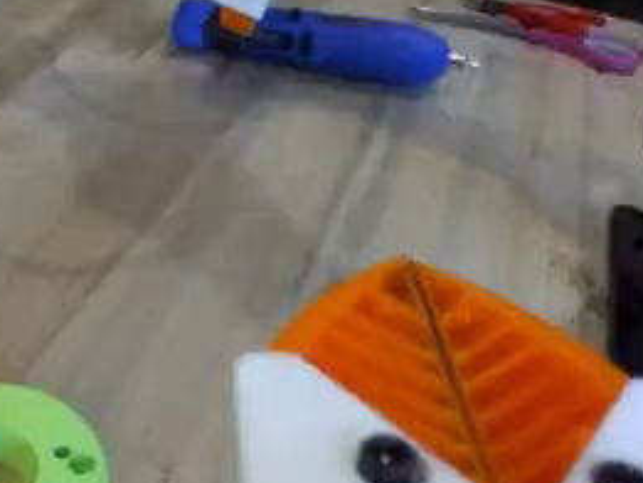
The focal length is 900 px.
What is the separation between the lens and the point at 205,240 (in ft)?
1.576

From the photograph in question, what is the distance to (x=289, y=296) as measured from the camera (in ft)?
1.499

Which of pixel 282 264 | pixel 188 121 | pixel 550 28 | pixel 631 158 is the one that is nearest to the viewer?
pixel 282 264

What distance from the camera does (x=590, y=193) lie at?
61.2cm

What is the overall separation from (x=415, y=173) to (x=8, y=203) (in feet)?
0.844

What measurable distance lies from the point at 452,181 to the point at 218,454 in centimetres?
28.9

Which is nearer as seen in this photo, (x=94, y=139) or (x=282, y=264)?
(x=282, y=264)

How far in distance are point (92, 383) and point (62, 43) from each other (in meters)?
0.348

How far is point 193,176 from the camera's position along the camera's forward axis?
0.529m

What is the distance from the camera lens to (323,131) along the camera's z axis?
60.9cm

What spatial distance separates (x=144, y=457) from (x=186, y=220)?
6.73 inches

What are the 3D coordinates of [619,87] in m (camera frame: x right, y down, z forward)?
(0.239, -0.126, 0.775)

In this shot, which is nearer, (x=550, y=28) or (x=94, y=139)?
(x=94, y=139)

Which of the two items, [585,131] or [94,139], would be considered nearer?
[94,139]

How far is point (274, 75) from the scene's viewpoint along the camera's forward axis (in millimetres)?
666

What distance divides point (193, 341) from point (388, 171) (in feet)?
0.712

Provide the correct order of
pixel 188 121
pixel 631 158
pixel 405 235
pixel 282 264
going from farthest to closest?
pixel 631 158
pixel 188 121
pixel 405 235
pixel 282 264

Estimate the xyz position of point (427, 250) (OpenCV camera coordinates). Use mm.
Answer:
(58, 5, 518)

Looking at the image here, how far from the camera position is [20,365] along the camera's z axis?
0.375 metres

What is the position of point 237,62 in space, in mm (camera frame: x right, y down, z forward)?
(-63, -134, 670)

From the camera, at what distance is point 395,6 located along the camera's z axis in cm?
83.4

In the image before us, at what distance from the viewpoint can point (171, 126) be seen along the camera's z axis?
57.3 cm

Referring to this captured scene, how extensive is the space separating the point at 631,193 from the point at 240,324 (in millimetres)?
316
